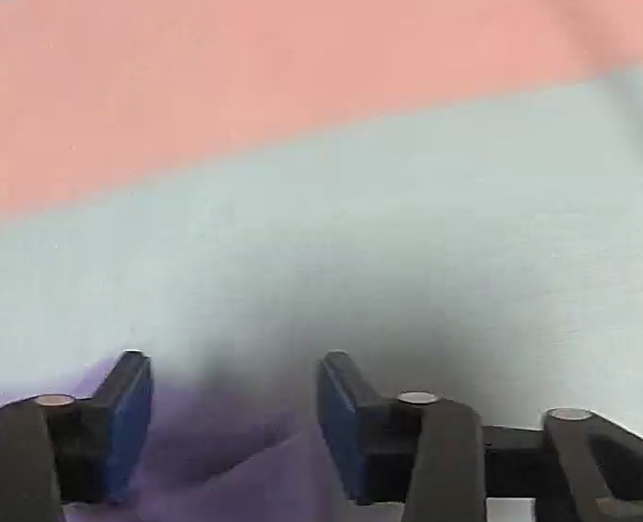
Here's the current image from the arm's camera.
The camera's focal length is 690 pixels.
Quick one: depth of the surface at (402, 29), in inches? 11.5 in
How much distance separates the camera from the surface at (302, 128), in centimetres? 29.4 cm
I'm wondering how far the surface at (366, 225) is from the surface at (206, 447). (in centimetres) 10.6 cm
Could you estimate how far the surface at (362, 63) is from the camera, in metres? 0.294 m
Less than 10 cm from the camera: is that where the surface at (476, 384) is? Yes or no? no
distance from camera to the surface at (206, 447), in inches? 10.2 in
